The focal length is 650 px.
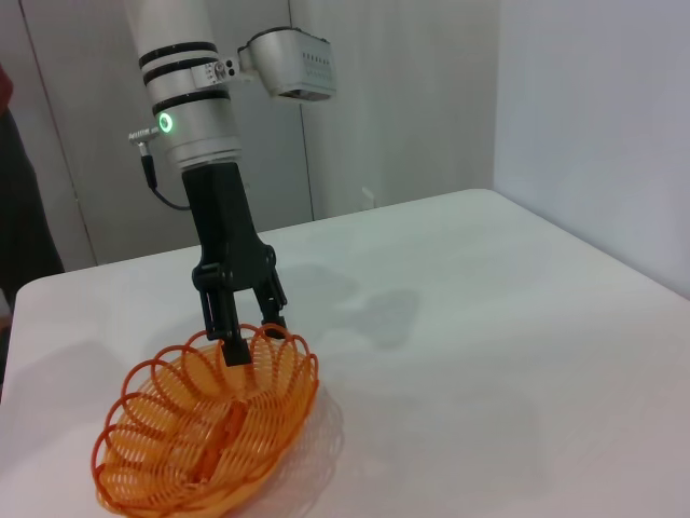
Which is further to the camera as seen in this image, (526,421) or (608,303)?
(608,303)

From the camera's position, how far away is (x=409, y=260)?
2.386 ft

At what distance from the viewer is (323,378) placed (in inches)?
21.45

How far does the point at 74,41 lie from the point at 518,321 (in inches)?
62.80

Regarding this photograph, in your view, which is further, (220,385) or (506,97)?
(506,97)

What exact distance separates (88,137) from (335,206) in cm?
74.6

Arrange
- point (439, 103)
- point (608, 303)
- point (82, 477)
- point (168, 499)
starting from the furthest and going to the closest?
point (439, 103) → point (608, 303) → point (82, 477) → point (168, 499)

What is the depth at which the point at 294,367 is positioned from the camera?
0.479m

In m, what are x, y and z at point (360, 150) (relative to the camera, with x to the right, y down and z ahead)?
(0.022, -0.290, 1.708)

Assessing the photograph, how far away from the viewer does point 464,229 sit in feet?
2.604

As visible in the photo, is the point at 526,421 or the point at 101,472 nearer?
the point at 101,472

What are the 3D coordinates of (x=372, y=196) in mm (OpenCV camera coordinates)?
(53, -169, 1715)

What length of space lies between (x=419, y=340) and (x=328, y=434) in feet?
0.465

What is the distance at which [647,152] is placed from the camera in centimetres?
63.0

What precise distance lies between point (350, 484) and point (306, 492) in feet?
0.099

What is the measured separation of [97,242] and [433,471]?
1.838m

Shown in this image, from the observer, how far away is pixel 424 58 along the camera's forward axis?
49.33 inches

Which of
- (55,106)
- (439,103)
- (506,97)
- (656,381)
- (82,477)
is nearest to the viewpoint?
(82,477)

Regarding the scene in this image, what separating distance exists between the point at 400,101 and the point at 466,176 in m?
0.281

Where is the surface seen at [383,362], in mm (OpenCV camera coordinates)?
(27, 87, 561)

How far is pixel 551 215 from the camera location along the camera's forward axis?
2.604 feet

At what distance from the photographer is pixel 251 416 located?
45.2 centimetres

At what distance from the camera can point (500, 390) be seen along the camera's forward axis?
1.714 ft
